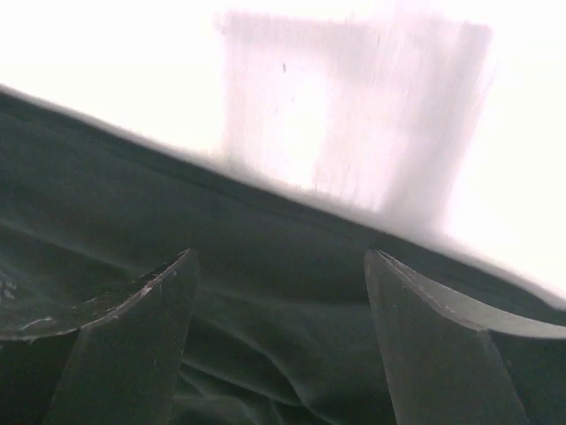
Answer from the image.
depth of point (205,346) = 0.224 m
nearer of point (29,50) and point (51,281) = point (29,50)
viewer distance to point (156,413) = 0.100 m
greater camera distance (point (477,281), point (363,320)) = point (363,320)
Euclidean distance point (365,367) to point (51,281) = 0.211 m
